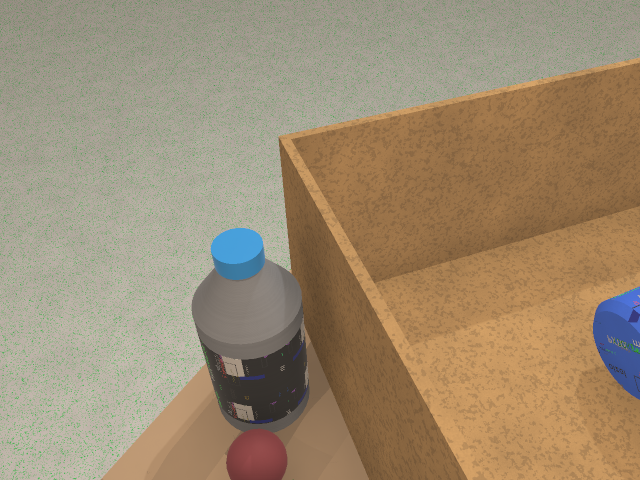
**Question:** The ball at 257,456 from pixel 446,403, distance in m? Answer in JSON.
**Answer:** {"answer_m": 0.147}

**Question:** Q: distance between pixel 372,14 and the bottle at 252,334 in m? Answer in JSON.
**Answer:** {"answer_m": 2.746}

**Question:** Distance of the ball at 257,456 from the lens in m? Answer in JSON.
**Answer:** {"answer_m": 0.350}

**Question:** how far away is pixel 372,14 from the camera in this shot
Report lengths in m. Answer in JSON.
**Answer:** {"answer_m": 2.790}

